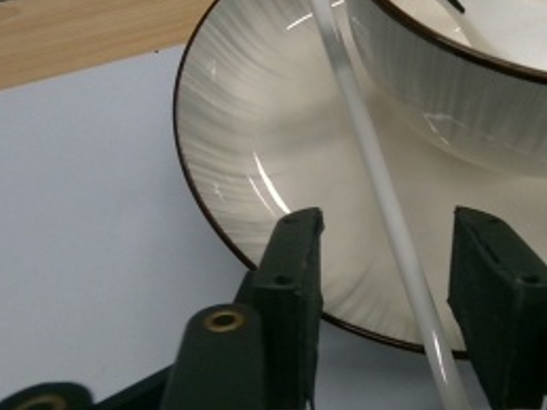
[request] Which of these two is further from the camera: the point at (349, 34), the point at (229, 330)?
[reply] The point at (349, 34)
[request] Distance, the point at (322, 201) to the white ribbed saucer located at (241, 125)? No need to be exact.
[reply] Approximately 4 cm
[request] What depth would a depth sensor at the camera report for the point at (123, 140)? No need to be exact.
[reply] Approximately 19 cm
